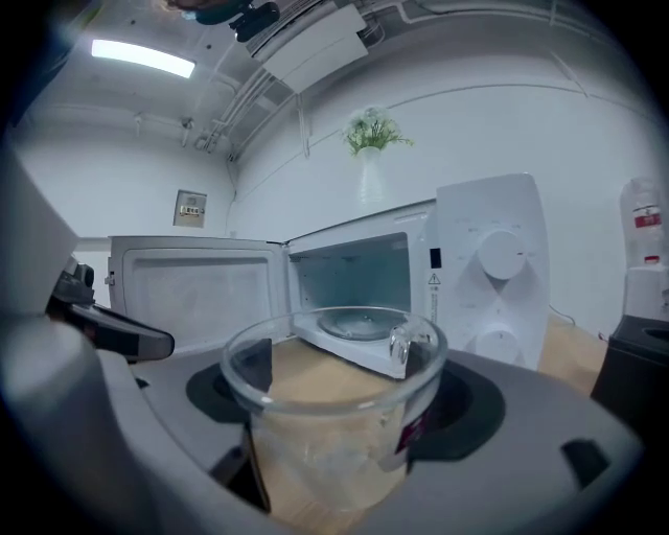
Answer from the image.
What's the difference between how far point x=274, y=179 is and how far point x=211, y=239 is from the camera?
Point x=274, y=179 is 1409 millimeters farther back.

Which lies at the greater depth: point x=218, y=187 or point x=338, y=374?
Point x=218, y=187.

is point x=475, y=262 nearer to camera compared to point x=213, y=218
yes

